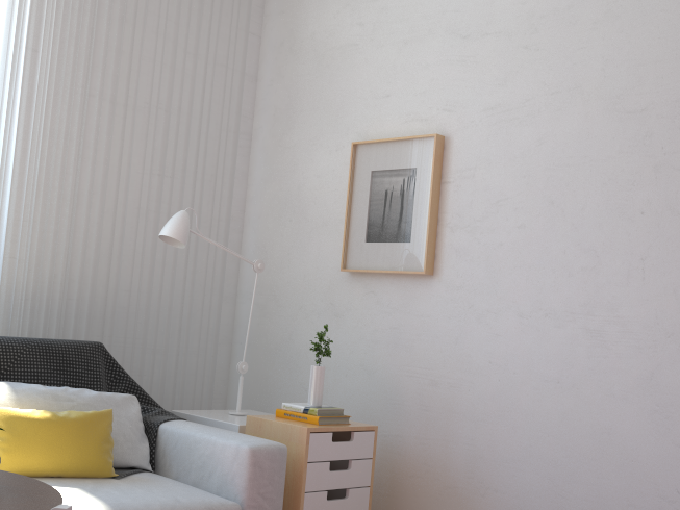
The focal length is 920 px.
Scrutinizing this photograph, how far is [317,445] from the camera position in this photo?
3.01 metres

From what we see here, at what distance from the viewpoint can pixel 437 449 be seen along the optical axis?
332 cm

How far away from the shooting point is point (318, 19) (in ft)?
13.2

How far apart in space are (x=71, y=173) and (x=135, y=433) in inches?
42.5

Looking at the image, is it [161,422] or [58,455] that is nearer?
[58,455]

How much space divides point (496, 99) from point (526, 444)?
122 centimetres

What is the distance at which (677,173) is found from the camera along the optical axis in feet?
9.30

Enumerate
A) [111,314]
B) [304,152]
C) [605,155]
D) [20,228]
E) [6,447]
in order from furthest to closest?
[304,152] → [111,314] → [20,228] → [605,155] → [6,447]

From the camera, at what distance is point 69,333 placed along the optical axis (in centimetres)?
350

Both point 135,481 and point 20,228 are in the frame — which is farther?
point 20,228

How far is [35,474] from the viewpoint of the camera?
8.60 feet

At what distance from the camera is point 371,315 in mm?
3617

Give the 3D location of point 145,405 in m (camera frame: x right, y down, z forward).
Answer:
(-0.71, 0.54, 3.32)

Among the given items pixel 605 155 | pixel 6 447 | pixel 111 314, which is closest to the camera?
pixel 6 447

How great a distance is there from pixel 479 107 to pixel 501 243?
1.69 ft

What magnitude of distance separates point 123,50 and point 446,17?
4.19ft

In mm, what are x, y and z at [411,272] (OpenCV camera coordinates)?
(267, 64, 3438)

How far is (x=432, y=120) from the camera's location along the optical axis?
11.5 feet

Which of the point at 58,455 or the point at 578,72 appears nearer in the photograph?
the point at 58,455

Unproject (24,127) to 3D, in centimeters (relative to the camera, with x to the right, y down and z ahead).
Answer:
(-115, -46, 335)

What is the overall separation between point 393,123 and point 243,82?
81cm

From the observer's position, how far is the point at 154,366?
380 cm

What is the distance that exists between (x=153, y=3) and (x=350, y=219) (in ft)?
3.90
